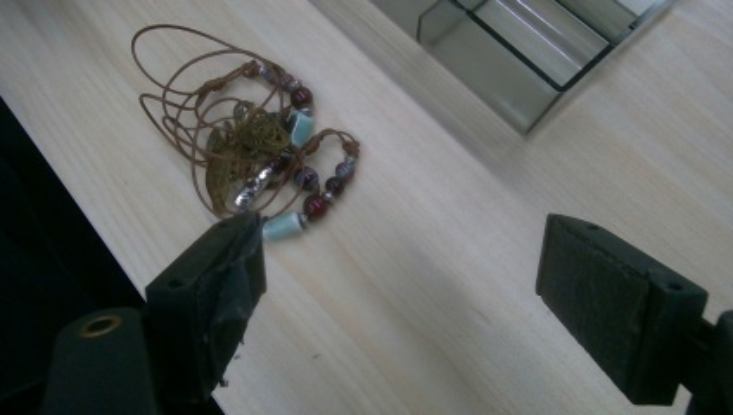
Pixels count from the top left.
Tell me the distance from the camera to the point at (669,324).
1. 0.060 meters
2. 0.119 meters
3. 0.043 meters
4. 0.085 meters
1. 0.060 meters
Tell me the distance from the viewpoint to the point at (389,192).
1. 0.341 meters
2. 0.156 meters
2. 0.156 meters
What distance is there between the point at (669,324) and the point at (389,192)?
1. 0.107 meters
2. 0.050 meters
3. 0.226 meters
1. 0.107 meters
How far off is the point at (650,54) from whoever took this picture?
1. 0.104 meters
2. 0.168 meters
2. 0.168 meters
